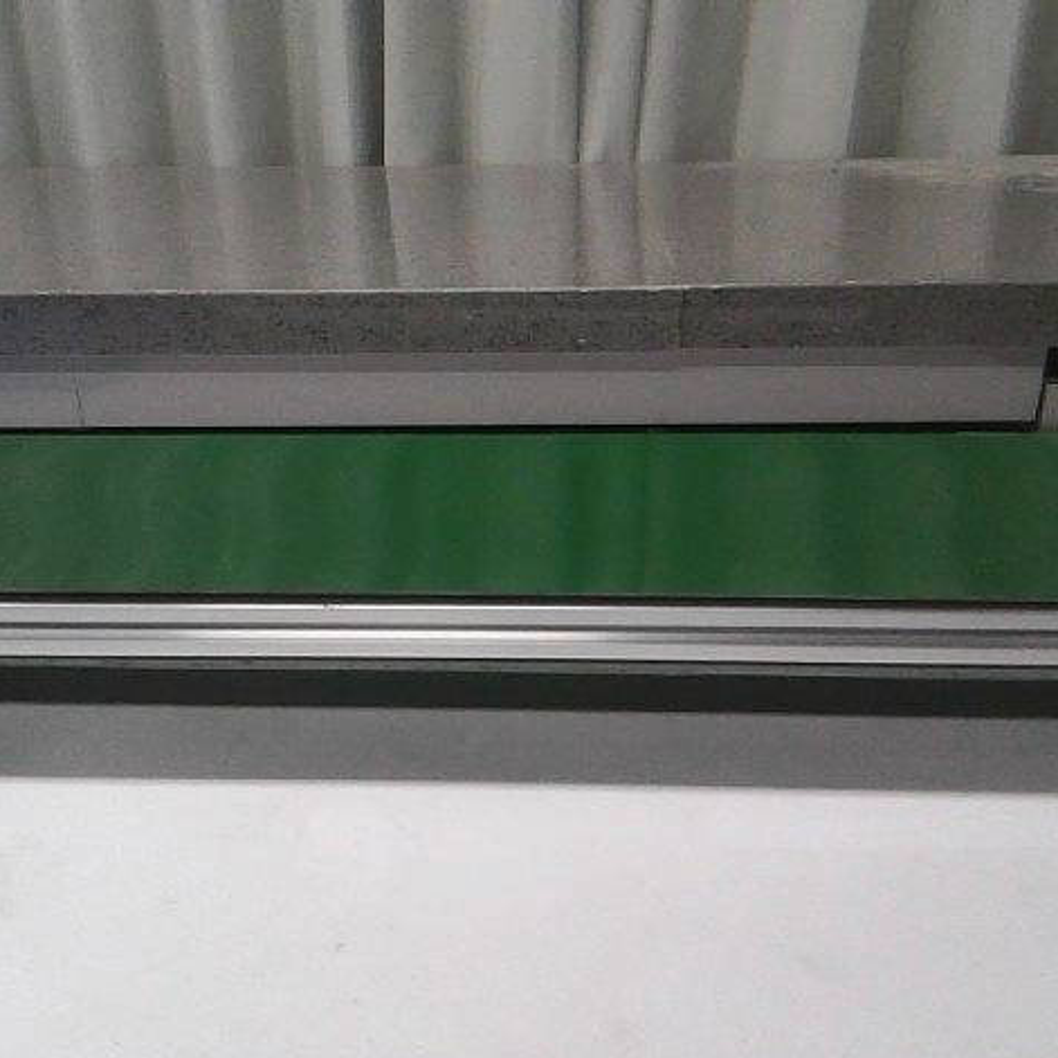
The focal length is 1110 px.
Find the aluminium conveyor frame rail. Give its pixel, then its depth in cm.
(675, 634), 36.0 cm
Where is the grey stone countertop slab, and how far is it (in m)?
(241, 257), 1.290 m
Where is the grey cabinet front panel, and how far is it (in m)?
(733, 389), 0.679 m
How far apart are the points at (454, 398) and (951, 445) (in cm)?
32.1
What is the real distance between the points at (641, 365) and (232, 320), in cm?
24.7
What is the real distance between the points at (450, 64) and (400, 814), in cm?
107.4
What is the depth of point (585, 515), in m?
0.412
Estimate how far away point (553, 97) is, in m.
1.194
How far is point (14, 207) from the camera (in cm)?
130.1
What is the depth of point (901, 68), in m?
1.246
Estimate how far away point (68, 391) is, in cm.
70.0
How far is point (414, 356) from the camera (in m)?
0.682
